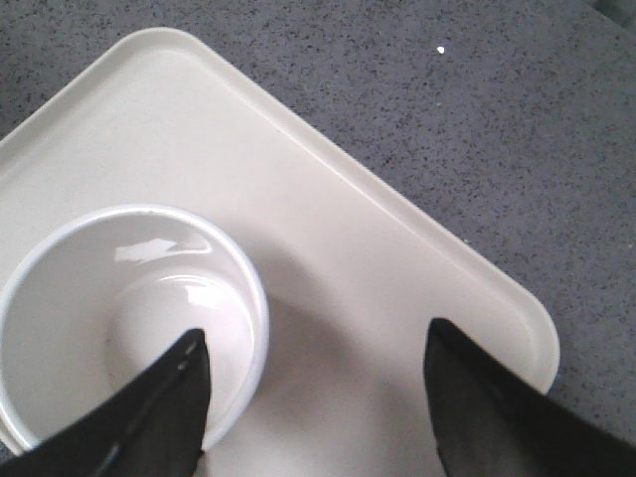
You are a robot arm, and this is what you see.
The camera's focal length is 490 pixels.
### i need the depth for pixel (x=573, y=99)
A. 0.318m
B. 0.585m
A

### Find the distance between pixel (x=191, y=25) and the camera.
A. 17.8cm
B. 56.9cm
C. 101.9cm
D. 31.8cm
D

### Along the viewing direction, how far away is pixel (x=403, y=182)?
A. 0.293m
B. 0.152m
A

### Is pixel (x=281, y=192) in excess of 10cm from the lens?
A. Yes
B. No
A

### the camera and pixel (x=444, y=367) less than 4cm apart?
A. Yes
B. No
B

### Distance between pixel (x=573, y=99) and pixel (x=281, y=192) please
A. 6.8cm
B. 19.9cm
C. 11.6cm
B

